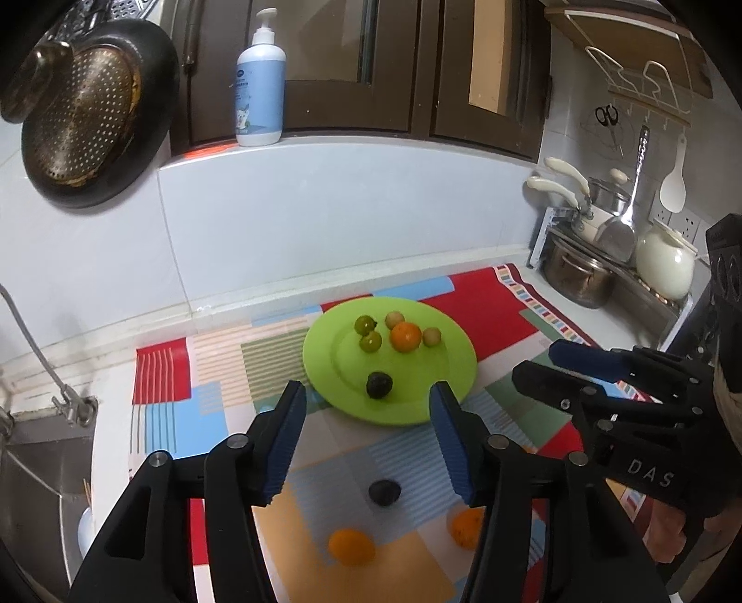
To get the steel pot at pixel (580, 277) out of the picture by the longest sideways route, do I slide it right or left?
left

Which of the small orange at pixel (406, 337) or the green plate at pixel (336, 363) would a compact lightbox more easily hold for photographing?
the small orange

